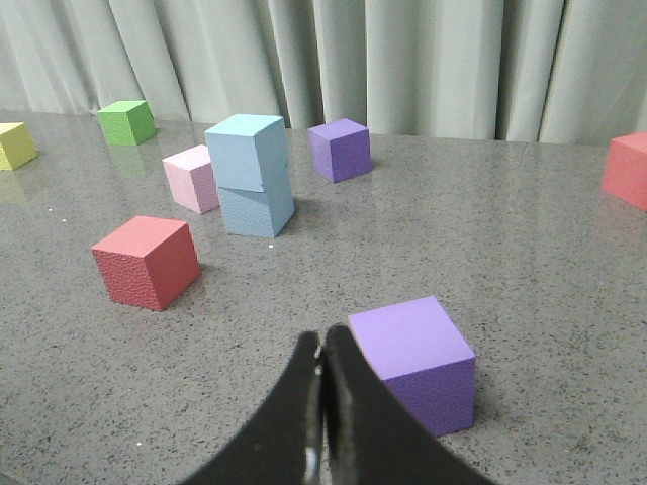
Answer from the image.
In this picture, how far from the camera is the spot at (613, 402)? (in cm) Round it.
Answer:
Somewhere near 32 cm.
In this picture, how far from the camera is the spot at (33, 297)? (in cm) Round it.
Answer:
Close to 49 cm.
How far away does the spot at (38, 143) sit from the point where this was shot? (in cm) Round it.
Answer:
Around 93 cm.
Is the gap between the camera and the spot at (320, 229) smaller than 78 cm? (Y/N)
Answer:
Y
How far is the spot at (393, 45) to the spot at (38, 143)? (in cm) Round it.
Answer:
Around 66 cm.
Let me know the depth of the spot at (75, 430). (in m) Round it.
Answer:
0.35 m or so.
